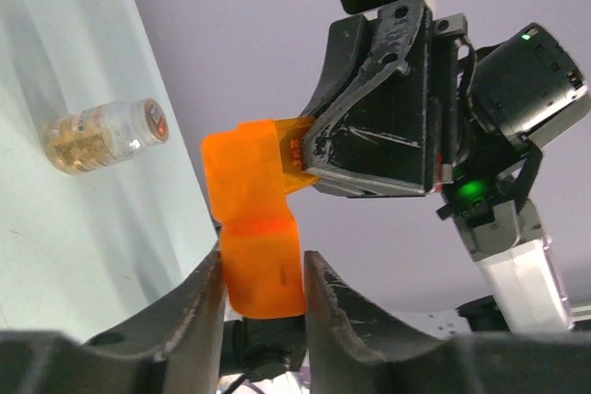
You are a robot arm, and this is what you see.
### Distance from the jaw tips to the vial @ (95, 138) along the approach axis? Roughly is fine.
182 mm.

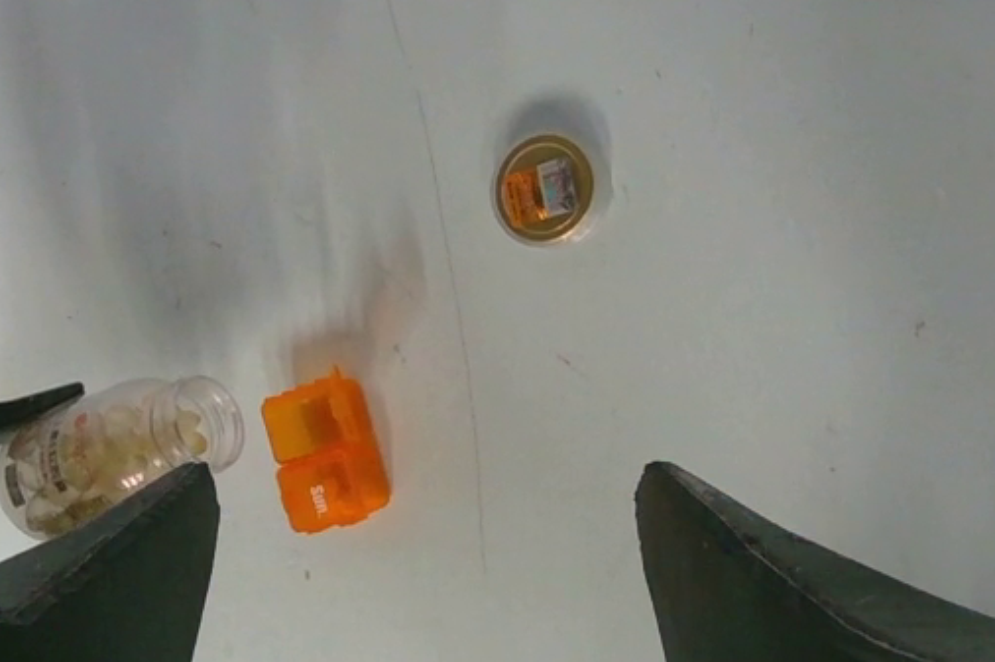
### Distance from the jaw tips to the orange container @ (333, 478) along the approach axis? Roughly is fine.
102 mm.

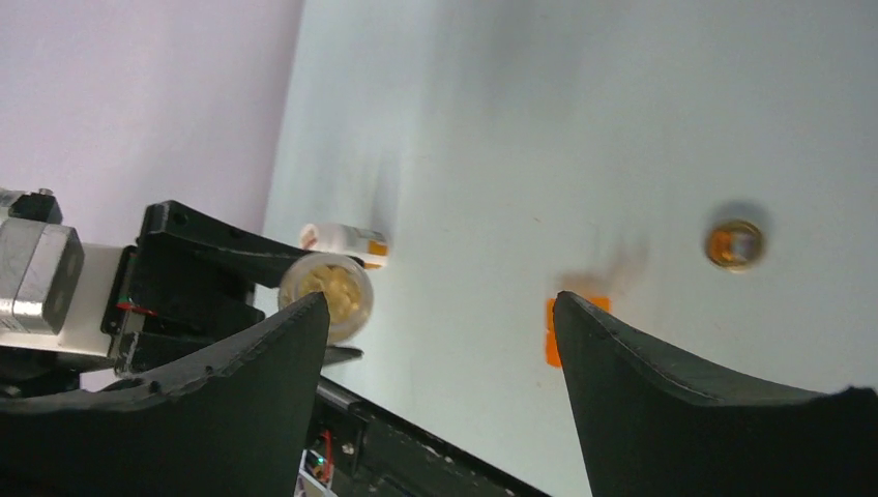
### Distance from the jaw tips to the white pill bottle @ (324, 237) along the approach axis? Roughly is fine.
243 mm.

